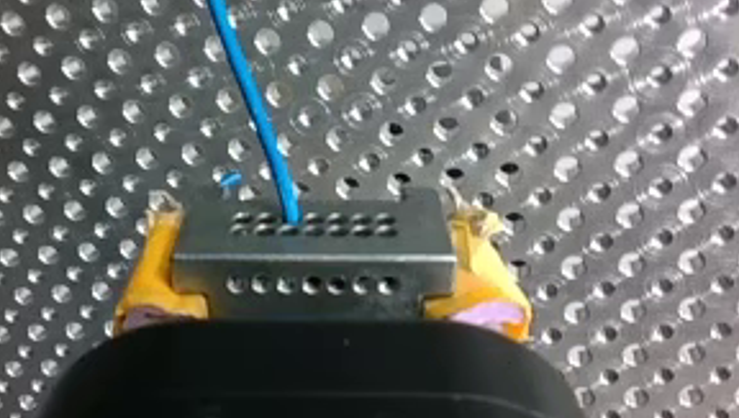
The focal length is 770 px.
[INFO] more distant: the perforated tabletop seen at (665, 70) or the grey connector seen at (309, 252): the perforated tabletop
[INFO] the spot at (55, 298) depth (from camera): 13.6 inches
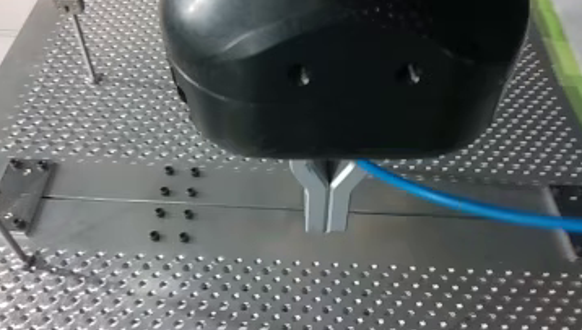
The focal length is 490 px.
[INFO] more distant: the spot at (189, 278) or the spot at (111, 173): the spot at (111, 173)
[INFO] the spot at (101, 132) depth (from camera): 24.1 inches
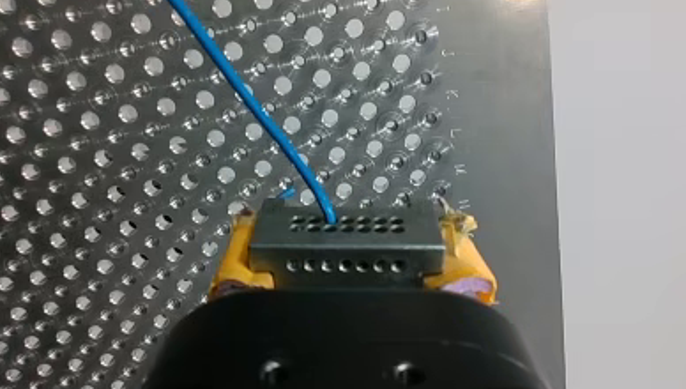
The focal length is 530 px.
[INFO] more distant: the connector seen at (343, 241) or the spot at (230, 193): the spot at (230, 193)
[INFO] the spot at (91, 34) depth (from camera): 11.3 inches
